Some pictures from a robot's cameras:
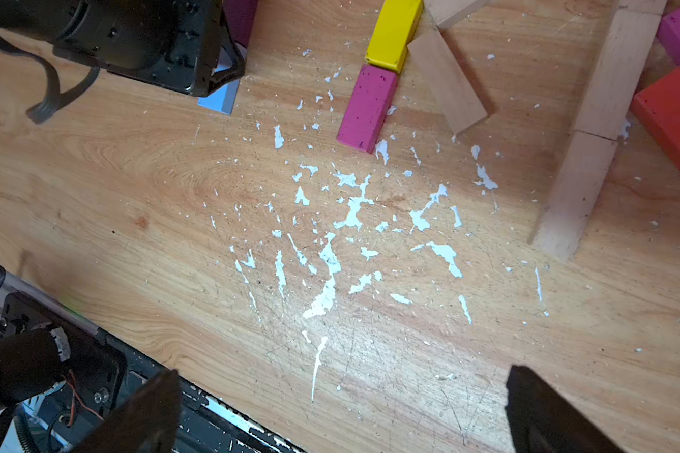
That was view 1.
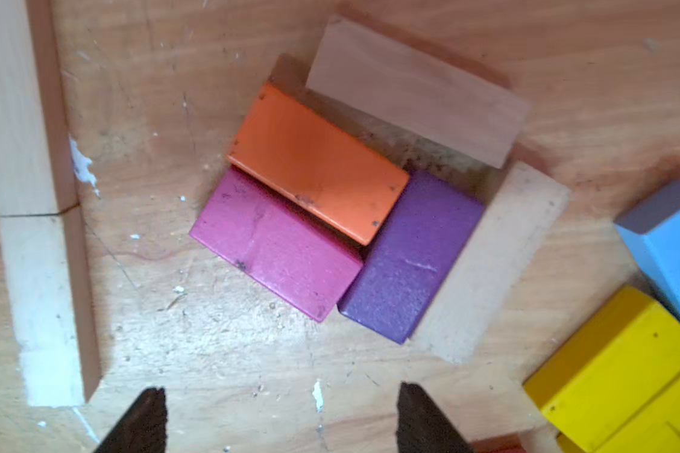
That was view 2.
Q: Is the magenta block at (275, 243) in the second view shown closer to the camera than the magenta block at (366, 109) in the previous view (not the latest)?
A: yes
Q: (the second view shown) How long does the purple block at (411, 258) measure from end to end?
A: 6.0 centimetres
